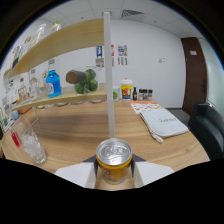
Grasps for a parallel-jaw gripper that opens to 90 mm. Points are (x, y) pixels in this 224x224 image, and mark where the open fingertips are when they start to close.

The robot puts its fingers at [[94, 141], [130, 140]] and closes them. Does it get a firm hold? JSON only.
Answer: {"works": false, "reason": "misses"}

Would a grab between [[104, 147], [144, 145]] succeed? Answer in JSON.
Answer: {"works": false, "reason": "slips"}

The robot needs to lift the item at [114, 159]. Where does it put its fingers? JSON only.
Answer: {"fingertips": [[92, 160], [136, 159]]}

